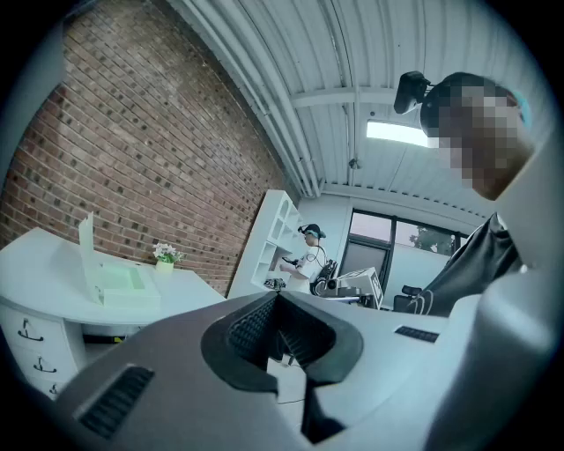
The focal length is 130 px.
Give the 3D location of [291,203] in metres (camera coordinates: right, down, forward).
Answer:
(0.144, -0.290, 1.813)

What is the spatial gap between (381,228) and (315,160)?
191.0 centimetres

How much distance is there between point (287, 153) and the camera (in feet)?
5.929

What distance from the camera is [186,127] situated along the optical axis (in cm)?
74.8

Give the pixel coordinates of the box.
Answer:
(120,287)

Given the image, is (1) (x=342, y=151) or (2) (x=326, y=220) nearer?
(1) (x=342, y=151)

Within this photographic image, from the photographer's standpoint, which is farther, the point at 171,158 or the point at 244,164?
the point at 244,164

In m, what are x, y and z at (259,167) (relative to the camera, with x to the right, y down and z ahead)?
(-0.269, -0.724, 1.592)

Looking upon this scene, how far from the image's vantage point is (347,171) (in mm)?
2221

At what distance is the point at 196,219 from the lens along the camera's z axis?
1.028 metres

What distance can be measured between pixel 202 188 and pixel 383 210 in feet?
10.073

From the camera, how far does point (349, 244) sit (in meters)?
2.490

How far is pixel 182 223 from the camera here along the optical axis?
0.919 meters

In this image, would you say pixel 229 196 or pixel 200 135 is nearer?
pixel 200 135

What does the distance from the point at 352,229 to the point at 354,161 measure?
1511 mm

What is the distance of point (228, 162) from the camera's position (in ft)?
3.883

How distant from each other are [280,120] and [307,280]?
69.88 inches

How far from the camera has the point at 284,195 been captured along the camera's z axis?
1.621 metres
